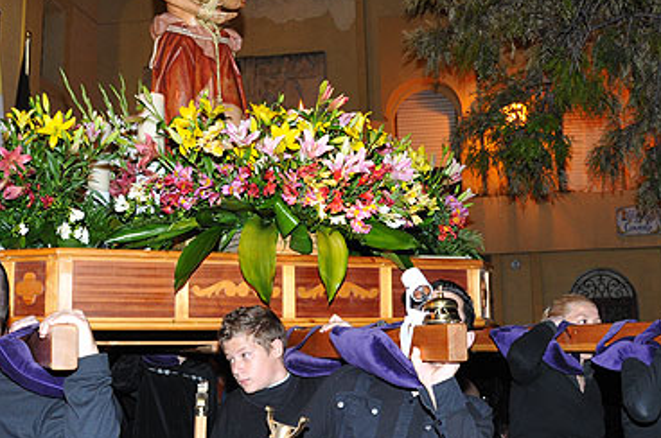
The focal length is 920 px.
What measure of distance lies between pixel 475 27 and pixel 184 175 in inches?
262

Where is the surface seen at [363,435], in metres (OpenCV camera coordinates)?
(0.11, 0.70, 3.04)

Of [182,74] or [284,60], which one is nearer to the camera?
[182,74]

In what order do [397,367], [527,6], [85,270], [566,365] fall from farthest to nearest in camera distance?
[527,6] > [566,365] > [85,270] > [397,367]

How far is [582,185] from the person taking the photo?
18291mm

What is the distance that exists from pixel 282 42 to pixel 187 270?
15.3m

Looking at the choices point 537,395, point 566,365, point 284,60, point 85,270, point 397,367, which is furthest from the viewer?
point 284,60

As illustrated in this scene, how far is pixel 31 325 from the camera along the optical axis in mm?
2582

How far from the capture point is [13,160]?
3.57 m

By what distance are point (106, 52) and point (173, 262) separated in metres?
15.7

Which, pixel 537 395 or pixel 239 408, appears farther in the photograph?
pixel 537 395

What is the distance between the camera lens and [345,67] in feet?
59.3

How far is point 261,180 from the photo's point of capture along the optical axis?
145 inches

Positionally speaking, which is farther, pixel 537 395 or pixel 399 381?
pixel 537 395

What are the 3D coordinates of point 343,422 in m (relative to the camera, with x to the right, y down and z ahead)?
(0.04, 0.67, 3.09)

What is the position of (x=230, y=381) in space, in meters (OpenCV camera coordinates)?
(-0.59, 0.95, 5.44)

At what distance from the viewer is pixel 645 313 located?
18.3 metres

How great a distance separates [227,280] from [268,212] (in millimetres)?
336

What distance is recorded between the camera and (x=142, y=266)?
337 cm

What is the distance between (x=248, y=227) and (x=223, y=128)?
421 mm

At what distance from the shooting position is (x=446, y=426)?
8.77 feet

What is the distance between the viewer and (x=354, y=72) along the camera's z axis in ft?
58.9

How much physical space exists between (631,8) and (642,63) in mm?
543
